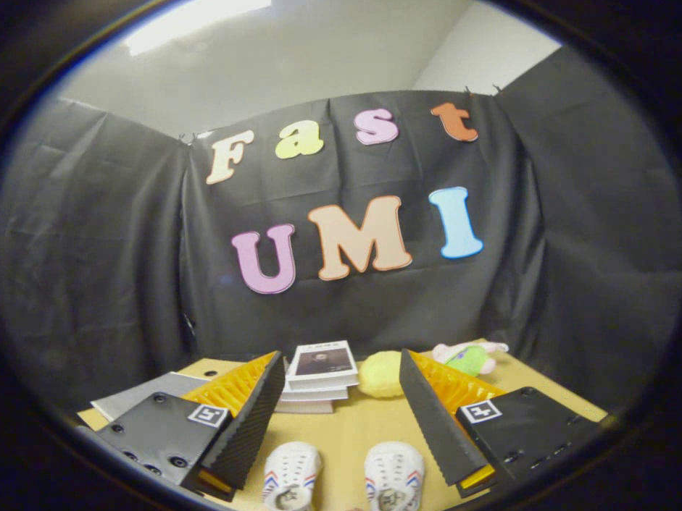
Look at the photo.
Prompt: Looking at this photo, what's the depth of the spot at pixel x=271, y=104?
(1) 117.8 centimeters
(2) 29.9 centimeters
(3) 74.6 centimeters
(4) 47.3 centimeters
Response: (1)

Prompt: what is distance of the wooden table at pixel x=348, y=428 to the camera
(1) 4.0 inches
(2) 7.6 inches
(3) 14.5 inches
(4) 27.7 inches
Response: (3)

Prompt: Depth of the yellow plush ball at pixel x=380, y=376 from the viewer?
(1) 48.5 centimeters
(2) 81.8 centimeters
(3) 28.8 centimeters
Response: (1)

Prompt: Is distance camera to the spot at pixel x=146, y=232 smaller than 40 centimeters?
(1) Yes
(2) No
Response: (2)

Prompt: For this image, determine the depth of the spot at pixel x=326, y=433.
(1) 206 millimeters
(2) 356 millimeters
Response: (2)

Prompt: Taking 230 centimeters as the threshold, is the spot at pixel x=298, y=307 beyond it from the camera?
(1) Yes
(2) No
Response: (2)

